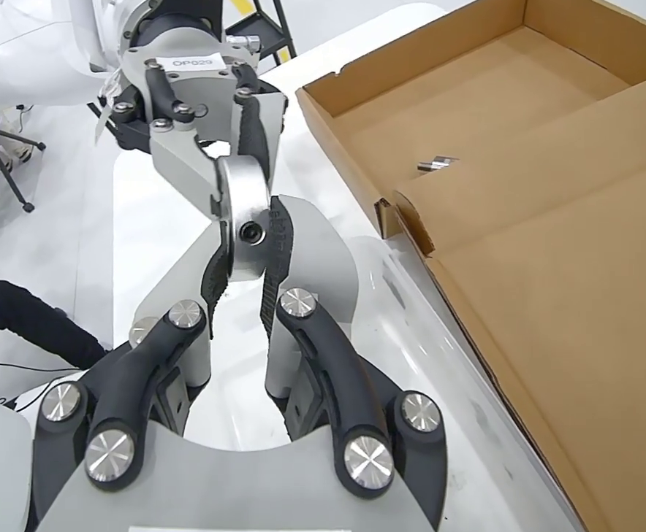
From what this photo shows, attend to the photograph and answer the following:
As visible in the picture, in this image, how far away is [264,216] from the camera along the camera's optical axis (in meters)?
0.115

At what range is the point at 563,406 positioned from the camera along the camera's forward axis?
0.236 metres

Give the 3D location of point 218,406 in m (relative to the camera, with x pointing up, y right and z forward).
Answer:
(-0.139, -0.103, 0.331)

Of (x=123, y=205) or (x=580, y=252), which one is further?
(x=123, y=205)

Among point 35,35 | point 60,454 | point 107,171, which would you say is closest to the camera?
point 60,454

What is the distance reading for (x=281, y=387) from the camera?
0.309ft

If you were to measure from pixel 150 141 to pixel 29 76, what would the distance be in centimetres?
22.6

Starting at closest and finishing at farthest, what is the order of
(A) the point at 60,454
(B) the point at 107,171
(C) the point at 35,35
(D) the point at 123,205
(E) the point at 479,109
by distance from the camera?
(A) the point at 60,454 → (C) the point at 35,35 → (E) the point at 479,109 → (D) the point at 123,205 → (B) the point at 107,171

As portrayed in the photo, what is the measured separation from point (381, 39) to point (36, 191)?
223.0 centimetres

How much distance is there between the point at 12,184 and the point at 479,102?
93.52 inches

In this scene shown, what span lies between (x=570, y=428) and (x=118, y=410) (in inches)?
10.05

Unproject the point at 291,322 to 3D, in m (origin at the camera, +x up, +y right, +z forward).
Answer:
(-0.015, -0.009, 0.084)

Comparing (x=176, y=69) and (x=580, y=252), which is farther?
(x=580, y=252)

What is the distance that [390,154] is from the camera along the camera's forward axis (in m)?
0.429

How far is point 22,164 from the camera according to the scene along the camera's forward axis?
2.022 meters

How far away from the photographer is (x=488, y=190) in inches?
12.27

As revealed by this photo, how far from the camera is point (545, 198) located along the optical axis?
1.009 feet

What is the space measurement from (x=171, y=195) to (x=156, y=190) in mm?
38

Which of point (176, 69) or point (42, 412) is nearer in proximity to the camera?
point (42, 412)

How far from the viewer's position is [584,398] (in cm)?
23.6

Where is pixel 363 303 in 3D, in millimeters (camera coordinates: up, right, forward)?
(-41, 33, 351)

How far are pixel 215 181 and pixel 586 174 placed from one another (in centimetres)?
31.4

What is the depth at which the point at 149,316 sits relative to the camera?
84 mm
